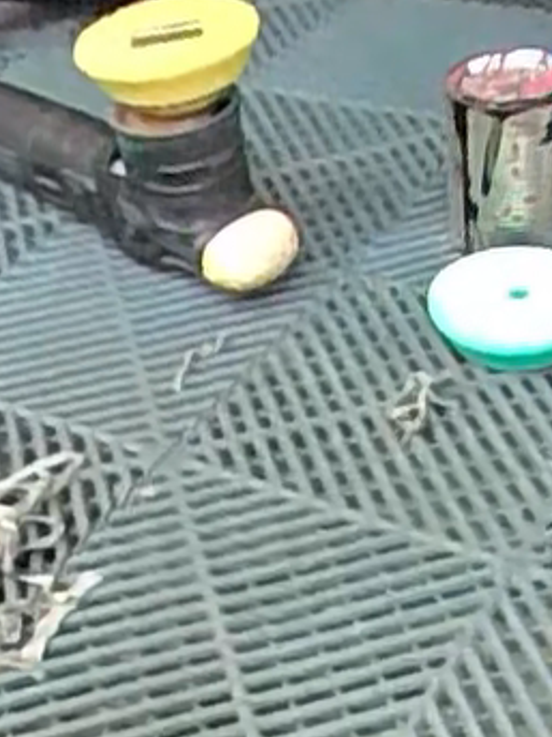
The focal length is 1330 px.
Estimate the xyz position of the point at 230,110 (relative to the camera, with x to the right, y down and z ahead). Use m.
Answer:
(-0.024, -0.141, 0.772)

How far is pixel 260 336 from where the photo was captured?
786 millimetres

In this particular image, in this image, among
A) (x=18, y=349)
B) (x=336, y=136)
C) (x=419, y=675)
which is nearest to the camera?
(x=419, y=675)

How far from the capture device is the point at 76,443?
0.725 m

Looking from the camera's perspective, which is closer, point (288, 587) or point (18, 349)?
point (288, 587)

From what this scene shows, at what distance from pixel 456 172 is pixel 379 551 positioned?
27.9cm

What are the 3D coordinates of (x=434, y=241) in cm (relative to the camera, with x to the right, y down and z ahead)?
(9.8, -7.7, 83.5)

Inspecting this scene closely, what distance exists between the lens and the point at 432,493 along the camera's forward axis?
0.674 metres

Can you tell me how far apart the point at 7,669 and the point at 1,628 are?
24 mm

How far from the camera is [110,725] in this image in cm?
56.5

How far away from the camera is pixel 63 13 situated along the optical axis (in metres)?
1.095

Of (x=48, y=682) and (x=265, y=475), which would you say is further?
(x=265, y=475)

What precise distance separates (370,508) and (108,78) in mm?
290

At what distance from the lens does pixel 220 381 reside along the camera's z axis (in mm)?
756

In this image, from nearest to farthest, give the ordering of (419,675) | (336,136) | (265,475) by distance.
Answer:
(419,675) → (265,475) → (336,136)

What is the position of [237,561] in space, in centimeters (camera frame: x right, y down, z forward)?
(-1.9, 9.3, 64.0)

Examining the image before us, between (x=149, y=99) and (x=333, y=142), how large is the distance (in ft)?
0.766

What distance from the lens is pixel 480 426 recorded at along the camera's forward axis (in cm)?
71.0

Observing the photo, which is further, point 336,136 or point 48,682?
point 336,136

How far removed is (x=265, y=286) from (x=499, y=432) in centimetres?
19.3

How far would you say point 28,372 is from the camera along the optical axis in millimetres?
790

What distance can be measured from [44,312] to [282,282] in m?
0.147

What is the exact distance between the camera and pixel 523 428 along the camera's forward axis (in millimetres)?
706
